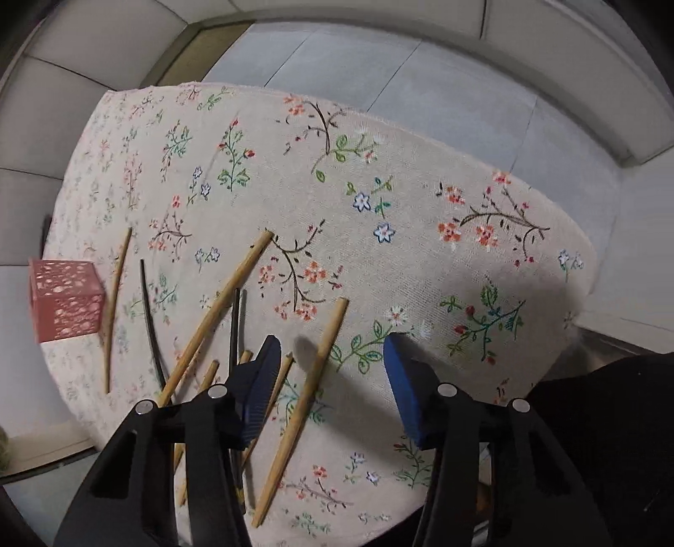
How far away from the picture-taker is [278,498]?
0.142 metres

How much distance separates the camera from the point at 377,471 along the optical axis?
0.389 ft

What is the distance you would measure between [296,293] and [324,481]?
0.124 metres

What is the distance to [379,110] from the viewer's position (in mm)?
418

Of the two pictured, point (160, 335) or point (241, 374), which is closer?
point (241, 374)

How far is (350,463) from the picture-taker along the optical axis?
0.124 meters

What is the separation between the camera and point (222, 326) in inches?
5.85

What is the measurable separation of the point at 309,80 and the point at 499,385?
2.061 ft

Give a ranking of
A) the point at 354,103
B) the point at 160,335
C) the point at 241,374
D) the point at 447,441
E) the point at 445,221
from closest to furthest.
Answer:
the point at 447,441
the point at 241,374
the point at 445,221
the point at 160,335
the point at 354,103

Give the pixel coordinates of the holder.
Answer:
(65, 301)

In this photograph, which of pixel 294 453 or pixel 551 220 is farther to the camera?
pixel 294 453

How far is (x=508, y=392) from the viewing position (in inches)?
3.84

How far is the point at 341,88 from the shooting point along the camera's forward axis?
43.8 cm

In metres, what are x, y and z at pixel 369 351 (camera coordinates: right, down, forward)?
(0.017, 0.035, 0.121)

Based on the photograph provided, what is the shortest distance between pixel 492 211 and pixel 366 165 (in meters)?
0.064

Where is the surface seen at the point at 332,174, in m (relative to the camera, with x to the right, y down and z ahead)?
(0.000, -0.052, 0.123)

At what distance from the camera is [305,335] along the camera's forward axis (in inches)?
5.16

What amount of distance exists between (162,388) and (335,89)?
57.9cm
